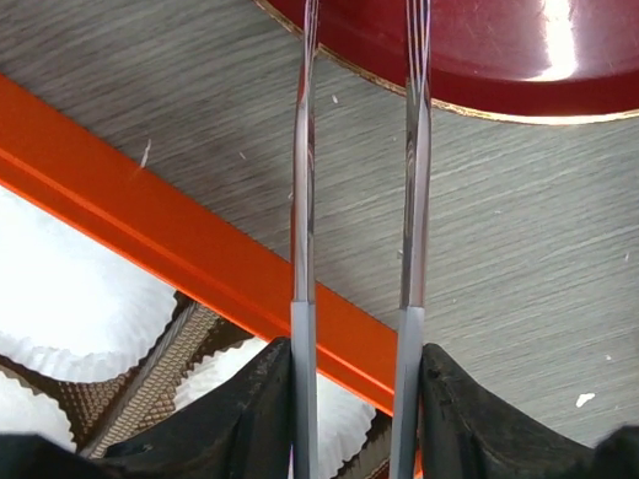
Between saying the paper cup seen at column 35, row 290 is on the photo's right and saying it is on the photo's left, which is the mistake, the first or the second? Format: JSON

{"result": "the first"}

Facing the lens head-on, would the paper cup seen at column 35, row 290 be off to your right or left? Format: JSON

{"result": "right"}

